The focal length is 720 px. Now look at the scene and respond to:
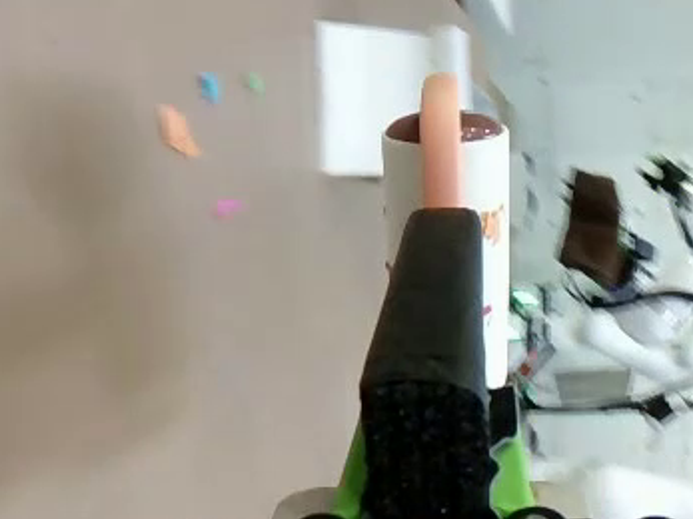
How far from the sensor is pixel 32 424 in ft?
0.74

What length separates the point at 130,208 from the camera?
28.1 centimetres

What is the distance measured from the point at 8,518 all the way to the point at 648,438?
401.6cm

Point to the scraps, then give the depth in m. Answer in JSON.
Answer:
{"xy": [180, 130], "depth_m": 0.316}

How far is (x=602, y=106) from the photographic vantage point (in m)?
3.78

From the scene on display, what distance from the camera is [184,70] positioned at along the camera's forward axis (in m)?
0.32

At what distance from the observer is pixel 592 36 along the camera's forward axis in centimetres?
375.3

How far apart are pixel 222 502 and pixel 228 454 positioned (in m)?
0.03

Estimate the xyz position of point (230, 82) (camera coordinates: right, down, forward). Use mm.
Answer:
(-60, -90, 361)

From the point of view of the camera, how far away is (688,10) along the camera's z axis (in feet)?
11.63

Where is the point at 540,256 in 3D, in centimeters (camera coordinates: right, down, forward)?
(102.7, -0.9, 375.3)

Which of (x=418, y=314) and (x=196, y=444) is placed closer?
(x=418, y=314)

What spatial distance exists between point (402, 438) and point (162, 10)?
0.25 m

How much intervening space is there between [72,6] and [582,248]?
919 mm

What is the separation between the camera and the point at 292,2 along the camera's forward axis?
434 mm

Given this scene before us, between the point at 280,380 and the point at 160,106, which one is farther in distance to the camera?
the point at 280,380

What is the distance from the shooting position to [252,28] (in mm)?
383

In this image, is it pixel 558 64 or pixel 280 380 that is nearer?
pixel 280 380
